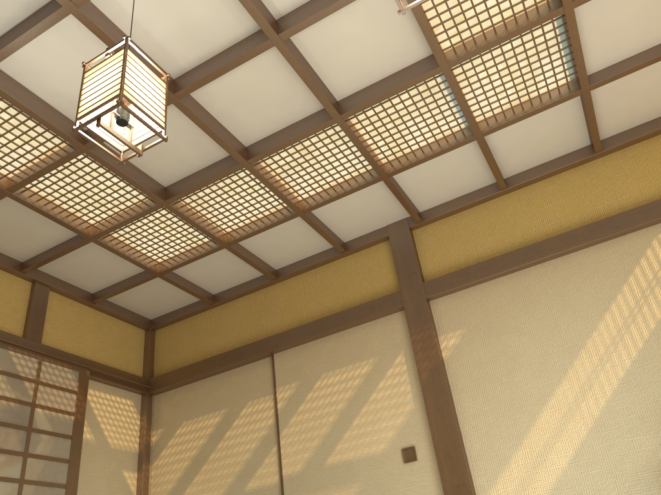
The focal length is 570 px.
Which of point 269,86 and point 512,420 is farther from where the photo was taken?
point 512,420

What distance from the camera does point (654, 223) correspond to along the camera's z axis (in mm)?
3891

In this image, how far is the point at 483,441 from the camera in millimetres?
3844

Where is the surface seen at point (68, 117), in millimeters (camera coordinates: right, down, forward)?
(-1610, -800, 3521)

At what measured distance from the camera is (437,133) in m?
3.94

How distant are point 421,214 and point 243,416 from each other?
229cm

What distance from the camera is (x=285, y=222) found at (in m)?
4.68

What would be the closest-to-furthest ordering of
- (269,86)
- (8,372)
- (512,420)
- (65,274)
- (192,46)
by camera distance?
1. (192,46)
2. (269,86)
3. (512,420)
4. (8,372)
5. (65,274)

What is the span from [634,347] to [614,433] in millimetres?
561

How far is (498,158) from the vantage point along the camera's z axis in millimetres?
4319

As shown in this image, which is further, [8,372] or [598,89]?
[8,372]

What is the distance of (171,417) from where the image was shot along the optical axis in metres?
5.28

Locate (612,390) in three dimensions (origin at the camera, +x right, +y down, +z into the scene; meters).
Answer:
(1.78, 0.90, 3.60)

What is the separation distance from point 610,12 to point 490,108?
0.88 m

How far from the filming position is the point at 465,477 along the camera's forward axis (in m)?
3.73

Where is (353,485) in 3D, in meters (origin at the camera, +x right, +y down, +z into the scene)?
(0.17, 1.73, 4.15)

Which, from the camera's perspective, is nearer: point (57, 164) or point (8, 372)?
point (57, 164)

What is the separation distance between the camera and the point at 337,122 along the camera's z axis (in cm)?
366

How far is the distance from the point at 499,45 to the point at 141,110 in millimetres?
2245

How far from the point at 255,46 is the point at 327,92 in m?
0.59

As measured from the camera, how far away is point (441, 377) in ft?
13.4

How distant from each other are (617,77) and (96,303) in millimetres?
4570

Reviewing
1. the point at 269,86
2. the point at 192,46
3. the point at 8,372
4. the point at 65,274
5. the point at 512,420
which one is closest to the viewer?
the point at 192,46
